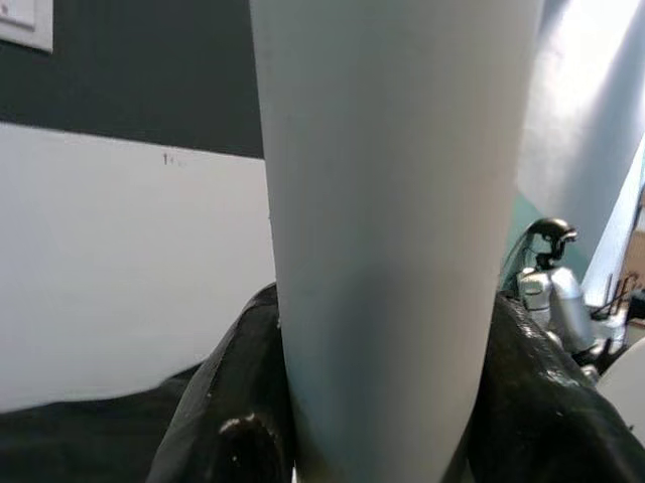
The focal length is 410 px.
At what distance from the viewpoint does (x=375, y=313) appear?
0.178 feet

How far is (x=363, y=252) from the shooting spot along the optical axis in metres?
0.053

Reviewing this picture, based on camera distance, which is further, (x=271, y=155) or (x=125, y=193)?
(x=125, y=193)

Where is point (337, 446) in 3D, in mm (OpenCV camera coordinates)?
(2, 31, 62)

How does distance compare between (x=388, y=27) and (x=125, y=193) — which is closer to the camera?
(x=388, y=27)

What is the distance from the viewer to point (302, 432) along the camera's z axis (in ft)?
0.216

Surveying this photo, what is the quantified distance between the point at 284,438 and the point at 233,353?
0.015 meters

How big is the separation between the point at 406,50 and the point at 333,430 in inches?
2.14

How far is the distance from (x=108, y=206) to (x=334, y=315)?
1.841 feet

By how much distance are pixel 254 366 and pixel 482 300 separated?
0.115 ft

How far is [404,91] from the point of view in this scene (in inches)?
1.99

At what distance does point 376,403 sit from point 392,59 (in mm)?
46

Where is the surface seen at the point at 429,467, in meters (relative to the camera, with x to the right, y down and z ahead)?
(0.016, 0.035, 0.063)

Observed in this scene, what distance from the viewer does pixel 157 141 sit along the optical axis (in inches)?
22.18

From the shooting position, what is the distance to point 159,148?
22.34 inches

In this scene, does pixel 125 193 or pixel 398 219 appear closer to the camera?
pixel 398 219

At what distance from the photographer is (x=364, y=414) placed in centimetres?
5.9

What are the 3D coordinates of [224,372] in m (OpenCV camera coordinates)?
(-0.015, 0.020, 0.061)

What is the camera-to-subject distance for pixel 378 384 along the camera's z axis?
57mm

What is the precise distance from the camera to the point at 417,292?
0.054 metres

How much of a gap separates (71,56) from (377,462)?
0.572 meters
